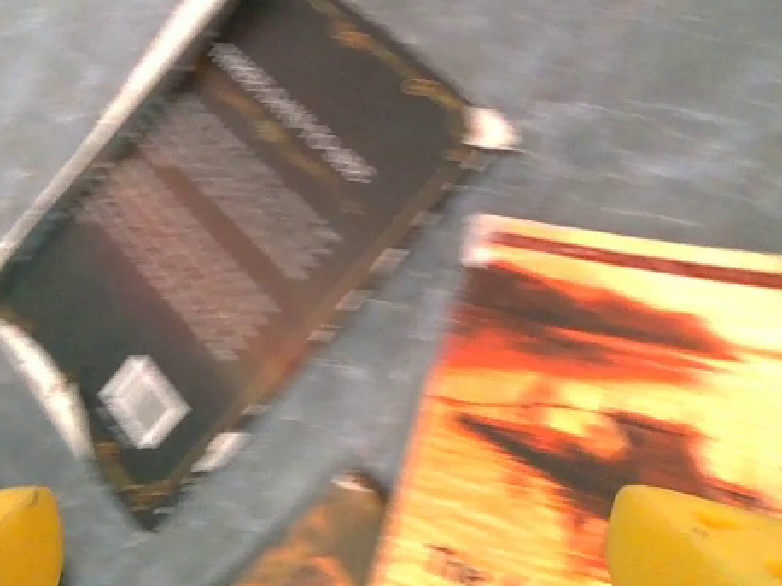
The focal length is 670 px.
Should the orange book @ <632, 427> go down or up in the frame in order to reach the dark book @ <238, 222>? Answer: up
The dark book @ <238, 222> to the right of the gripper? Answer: no
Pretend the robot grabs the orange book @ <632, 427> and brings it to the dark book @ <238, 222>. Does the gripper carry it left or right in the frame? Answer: left
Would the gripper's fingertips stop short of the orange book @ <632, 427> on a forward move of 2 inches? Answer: yes
